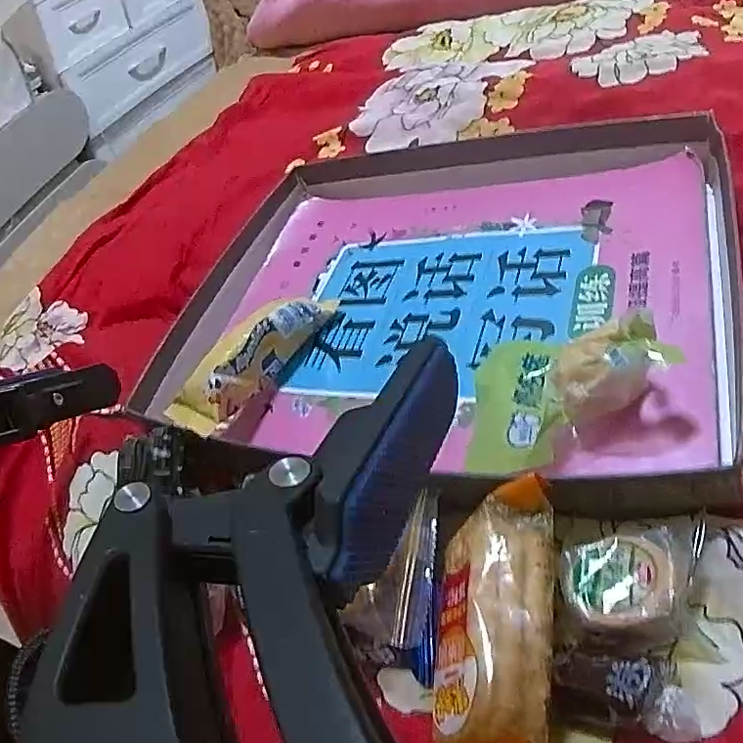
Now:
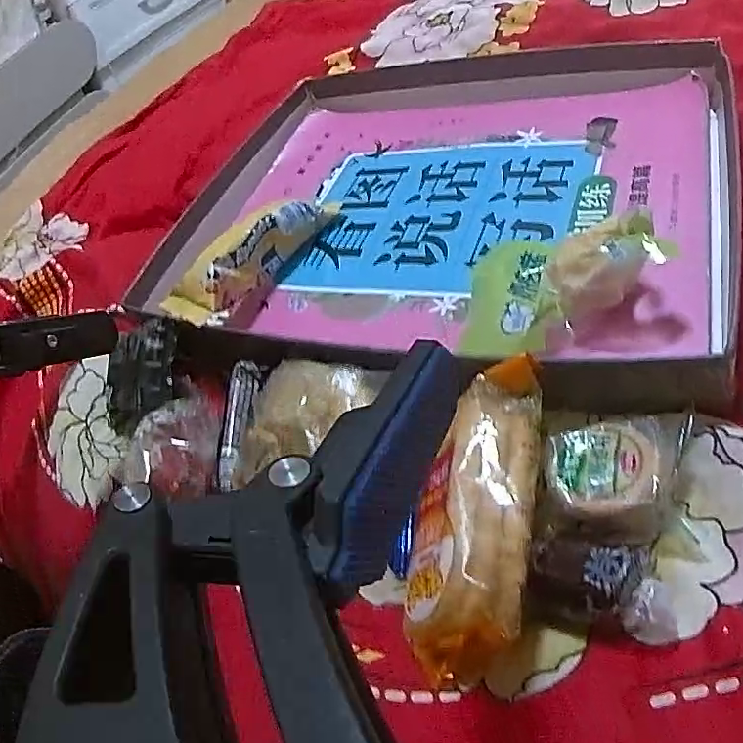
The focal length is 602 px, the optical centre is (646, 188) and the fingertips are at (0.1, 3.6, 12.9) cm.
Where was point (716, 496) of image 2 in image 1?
[732, 598]
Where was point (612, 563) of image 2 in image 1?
[633, 676]
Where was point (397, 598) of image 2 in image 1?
[424, 707]
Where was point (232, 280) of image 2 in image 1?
[234, 387]
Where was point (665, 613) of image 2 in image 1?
[687, 719]
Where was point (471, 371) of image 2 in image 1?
[481, 490]
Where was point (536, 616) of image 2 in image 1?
[561, 724]
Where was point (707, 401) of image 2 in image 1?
[719, 504]
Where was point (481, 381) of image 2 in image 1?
[491, 502]
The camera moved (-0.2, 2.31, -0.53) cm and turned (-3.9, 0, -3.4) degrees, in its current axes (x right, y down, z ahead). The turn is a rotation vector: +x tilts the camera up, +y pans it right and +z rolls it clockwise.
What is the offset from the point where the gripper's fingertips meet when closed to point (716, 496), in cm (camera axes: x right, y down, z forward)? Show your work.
In image 1: (732, 598)
Lens distortion: too large to triangulate
Estimated depth: about 16.5 cm
Right of the camera: about 2.1 cm
Down from the camera: about 9.4 cm
Offset = (right, down, depth) - fingertips = (2.1, 9.4, 16.5) - (0.1, 3.6, 12.9) = (2.0, 5.8, 3.6) cm
If I closed now, would that point be between the fingertips? no
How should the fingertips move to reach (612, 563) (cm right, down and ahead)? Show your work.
In image 1: (633, 676)
Lens distortion: too large to triangulate
Estimated depth: about 13.5 cm
Right of the camera: about -0.9 cm
Down from the camera: about 9.8 cm
Offset = (right, down, depth) - fingertips = (-0.9, 9.8, 13.5) - (0.1, 3.6, 12.9) = (-1.0, 6.2, 0.6) cm
If I closed now, would that point be between the fingertips? no
